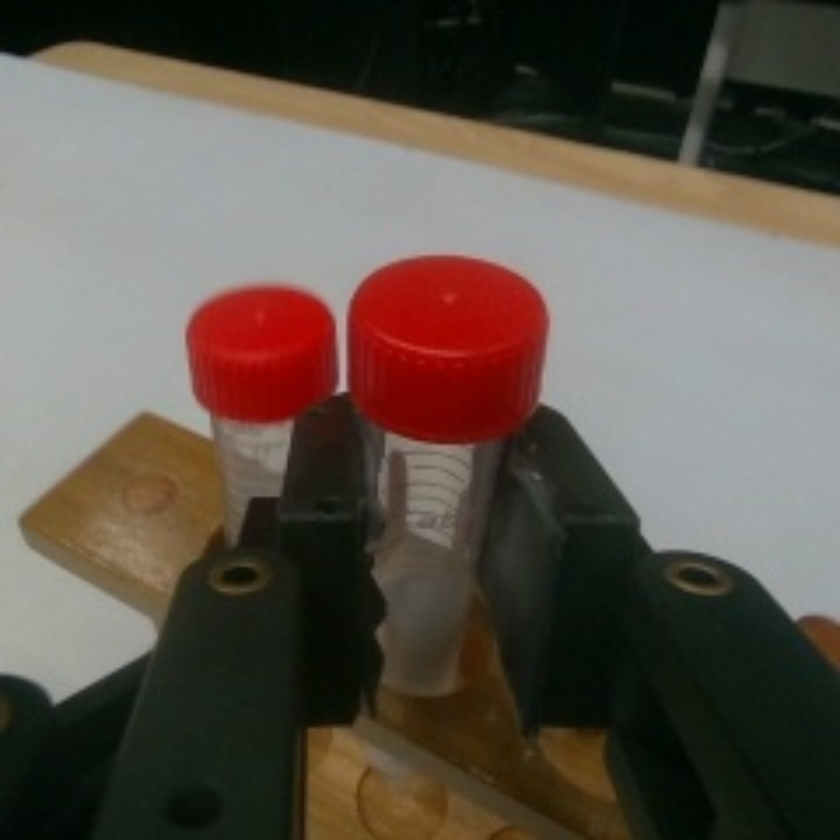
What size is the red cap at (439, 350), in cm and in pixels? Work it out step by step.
Physical size ~ 1.7 cm
Opposite edges: (351, 350), (544, 350)
Apparent size = 544 - 351 = 193 px
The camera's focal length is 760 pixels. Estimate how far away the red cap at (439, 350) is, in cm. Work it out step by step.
Distance from the camera = focal length * physical size / apparent size = 760 * 1.7 / 193 = 6.7 cm
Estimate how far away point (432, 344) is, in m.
0.065
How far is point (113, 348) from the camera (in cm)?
31.5
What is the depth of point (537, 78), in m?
2.129
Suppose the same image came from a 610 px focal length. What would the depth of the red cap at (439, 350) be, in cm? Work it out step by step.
Distance from the camera = focal length * physical size / apparent size = 610 * 1.7 / 193 = 5.4 cm
